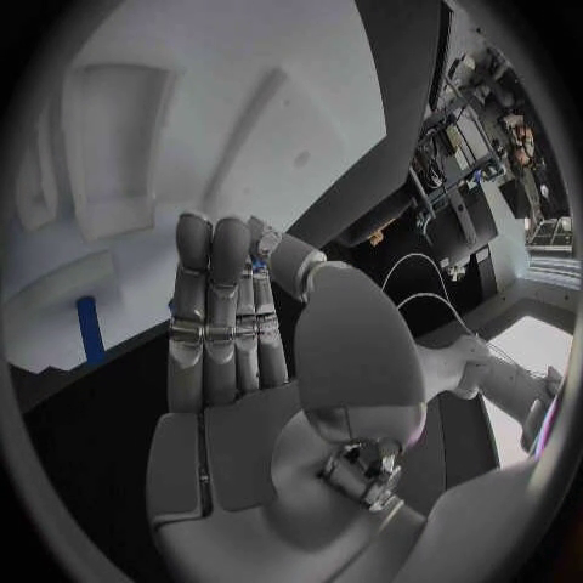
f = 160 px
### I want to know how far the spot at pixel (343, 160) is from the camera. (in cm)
15.4 cm.

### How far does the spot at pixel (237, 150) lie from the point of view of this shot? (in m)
0.080 m.

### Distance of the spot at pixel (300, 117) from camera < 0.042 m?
No.

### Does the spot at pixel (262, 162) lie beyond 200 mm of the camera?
No.

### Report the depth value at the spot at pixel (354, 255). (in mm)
2931 mm.

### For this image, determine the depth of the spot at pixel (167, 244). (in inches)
4.5 in.

